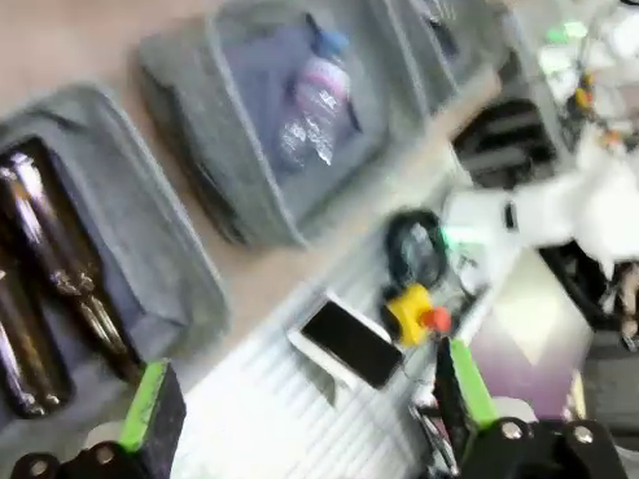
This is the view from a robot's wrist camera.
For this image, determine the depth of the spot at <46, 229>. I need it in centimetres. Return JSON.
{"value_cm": 28.3}
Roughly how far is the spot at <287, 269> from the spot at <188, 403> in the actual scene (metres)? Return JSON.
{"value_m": 0.219}
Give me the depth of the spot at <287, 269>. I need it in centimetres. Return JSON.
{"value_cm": 49.2}
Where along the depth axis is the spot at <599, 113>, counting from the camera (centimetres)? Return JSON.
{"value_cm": 192.7}
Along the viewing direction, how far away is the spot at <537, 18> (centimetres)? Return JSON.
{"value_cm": 164.7}
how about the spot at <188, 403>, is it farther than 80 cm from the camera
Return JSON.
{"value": false}
